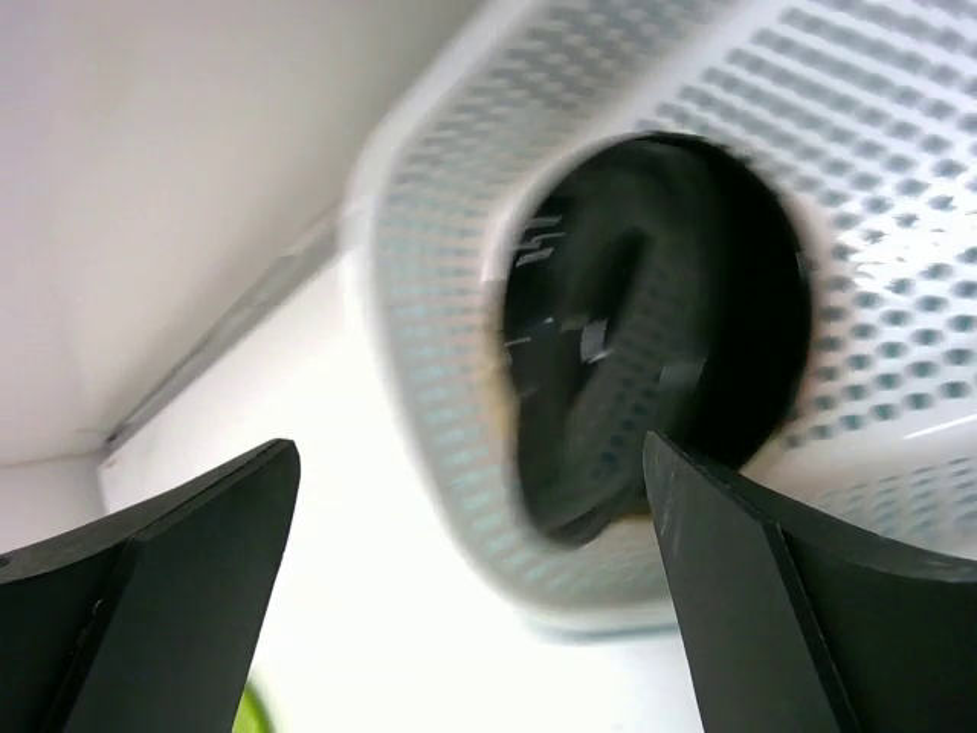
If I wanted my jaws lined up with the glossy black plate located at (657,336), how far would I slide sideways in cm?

7.3cm right, approximately.

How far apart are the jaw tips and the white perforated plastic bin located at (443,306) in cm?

About 18.7cm.

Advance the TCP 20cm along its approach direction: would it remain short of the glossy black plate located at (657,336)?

No

